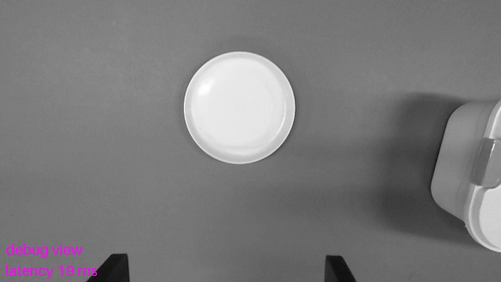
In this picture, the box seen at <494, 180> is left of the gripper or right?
Right

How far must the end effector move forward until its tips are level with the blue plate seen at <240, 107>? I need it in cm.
~41.7 cm

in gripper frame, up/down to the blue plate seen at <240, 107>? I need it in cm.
9.5 cm up

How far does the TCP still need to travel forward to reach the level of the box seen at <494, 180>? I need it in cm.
~28.0 cm

